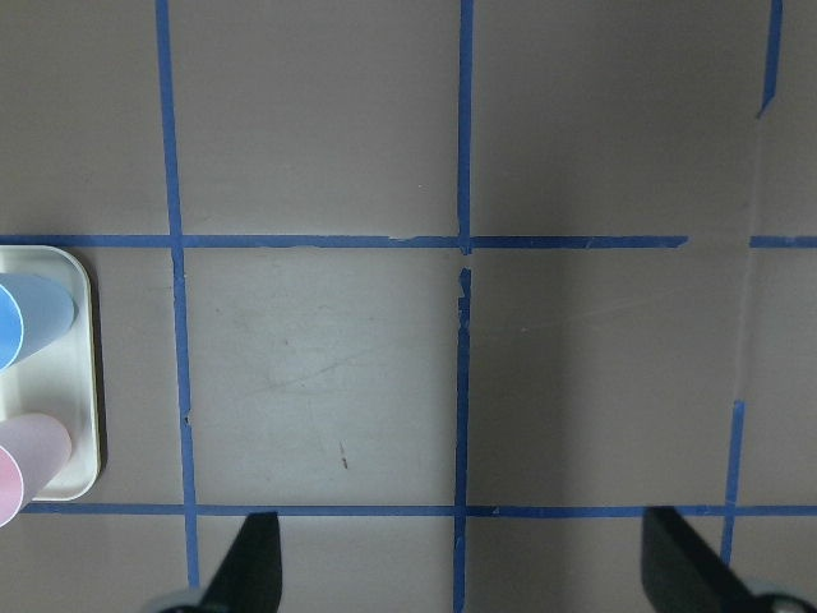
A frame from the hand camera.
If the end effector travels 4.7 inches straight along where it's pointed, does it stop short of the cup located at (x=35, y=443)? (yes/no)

yes

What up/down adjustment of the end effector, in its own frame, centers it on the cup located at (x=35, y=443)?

The gripper's vertical error to the cup located at (x=35, y=443), expressed in its own frame, is 3.3 inches down.

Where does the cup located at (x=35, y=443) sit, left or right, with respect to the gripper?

The lateral correction needed for the cup located at (x=35, y=443) is to the left.

